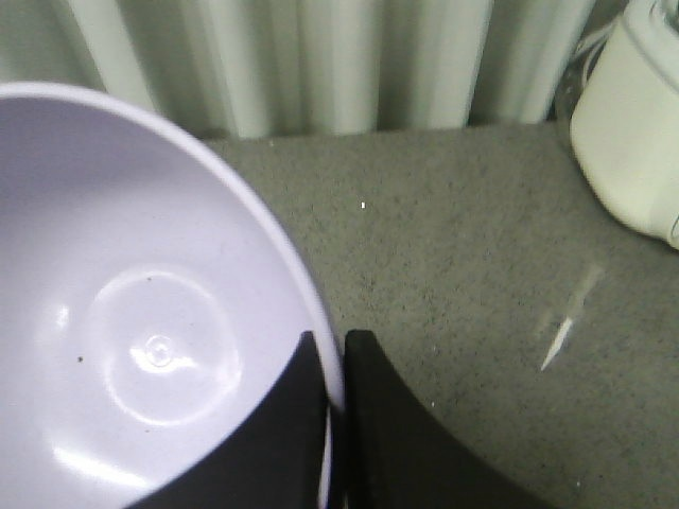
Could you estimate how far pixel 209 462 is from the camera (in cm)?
6.8

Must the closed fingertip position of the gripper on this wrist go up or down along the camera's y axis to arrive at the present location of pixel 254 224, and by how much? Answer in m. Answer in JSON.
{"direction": "up", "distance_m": 0.034}

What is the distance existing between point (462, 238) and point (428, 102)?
0.201m

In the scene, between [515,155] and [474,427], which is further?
[515,155]

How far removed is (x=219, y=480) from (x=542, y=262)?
0.523 m

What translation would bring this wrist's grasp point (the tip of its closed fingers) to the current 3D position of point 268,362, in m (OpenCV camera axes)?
(-0.021, 0.008, 0.043)

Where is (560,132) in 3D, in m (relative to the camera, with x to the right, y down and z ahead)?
(0.266, -0.128, 0.635)

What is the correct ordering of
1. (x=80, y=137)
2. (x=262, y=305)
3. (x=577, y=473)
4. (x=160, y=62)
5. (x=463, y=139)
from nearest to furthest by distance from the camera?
(x=80, y=137)
(x=262, y=305)
(x=577, y=473)
(x=160, y=62)
(x=463, y=139)

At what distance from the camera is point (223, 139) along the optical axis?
26.28 inches

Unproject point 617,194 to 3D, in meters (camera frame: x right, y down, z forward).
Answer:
(0.278, -0.044, 0.529)

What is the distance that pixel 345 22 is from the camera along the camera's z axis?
1.804 feet

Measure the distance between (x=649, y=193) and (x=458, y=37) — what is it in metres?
0.251

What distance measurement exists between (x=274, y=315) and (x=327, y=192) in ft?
1.484

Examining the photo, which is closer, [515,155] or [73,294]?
[73,294]

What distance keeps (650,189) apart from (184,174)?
474mm

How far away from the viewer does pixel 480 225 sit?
0.569 m

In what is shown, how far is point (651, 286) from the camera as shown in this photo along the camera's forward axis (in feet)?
1.692

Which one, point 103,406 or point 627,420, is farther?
point 627,420

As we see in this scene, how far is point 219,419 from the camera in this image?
0.557 feet

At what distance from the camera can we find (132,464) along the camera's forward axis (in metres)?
0.169

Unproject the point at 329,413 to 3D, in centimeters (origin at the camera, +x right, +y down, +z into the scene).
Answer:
(-0.2, 3.3, 10.1)

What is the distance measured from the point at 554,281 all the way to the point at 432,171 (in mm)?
186

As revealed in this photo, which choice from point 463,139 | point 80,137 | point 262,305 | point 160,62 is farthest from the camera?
point 463,139

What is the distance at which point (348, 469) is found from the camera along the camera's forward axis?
0.102 metres

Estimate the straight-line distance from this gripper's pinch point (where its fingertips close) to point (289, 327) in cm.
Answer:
3.8

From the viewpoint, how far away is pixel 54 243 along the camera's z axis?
0.168 metres

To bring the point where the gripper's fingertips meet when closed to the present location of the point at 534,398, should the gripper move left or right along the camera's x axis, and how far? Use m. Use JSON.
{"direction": "right", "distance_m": 0.167}
